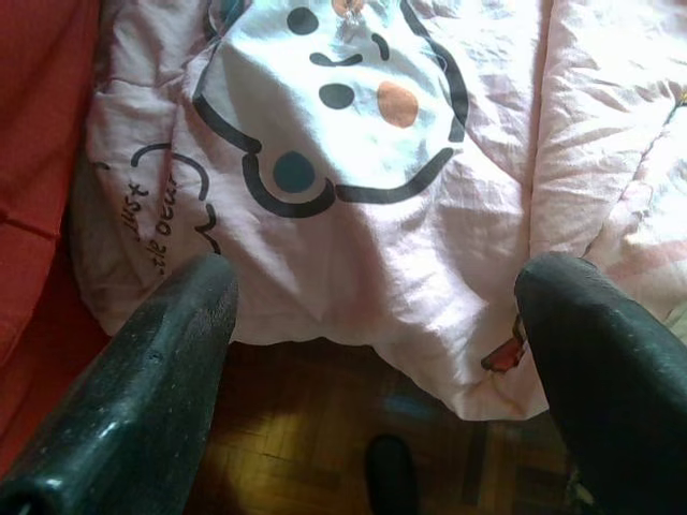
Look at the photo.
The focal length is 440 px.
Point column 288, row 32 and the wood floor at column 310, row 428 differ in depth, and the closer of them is point column 288, row 32.
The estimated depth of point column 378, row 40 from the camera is 292mm.
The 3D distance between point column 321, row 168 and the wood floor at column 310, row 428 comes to 510mm.
